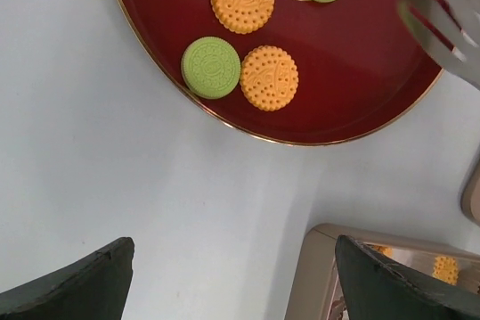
Measured at the fingertips, my distance to the red plate at (x=364, y=71) is 22.8 cm.
The approach-axis offset between the TCP and the orange cookie at (x=241, y=8) is 19.2 cm.
Compared with the jaws, the green cookie at (x=210, y=60) is off to the left.
